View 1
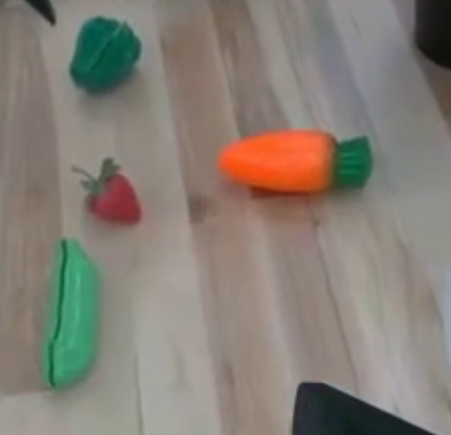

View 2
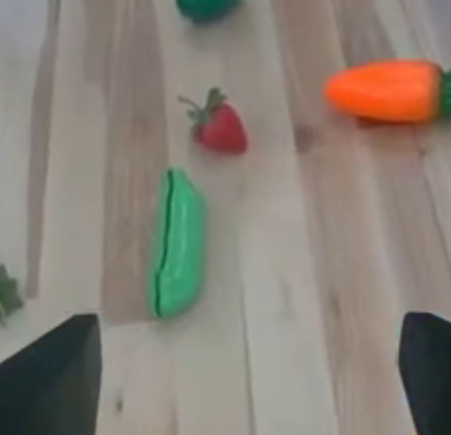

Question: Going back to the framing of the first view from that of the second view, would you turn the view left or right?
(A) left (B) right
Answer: B

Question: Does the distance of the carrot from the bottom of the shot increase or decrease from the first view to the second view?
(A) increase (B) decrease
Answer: A

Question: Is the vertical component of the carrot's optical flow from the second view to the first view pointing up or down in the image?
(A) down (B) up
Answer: A

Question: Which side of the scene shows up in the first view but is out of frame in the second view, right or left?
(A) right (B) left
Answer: A

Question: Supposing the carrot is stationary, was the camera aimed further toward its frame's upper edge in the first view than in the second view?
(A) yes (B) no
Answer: A

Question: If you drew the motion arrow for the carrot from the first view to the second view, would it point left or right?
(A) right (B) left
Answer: A

